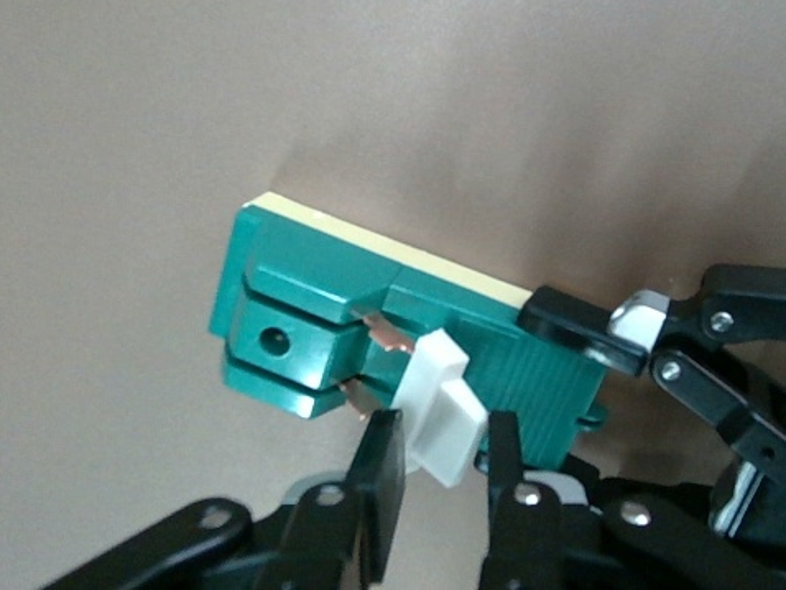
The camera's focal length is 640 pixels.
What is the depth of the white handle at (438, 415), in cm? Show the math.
Physical span ≈ 3.2 cm
Edge pixels: (419, 465), (464, 352)
Span in pixels = √((464 - 419)² + (465 - 352)²) = 122 px
Depth = focal length × physical span / span in pixels = 640 × 3.2 / 122 = 16.8 cm
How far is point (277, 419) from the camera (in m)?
0.230
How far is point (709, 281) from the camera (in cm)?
16.8
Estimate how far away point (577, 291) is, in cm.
20.4
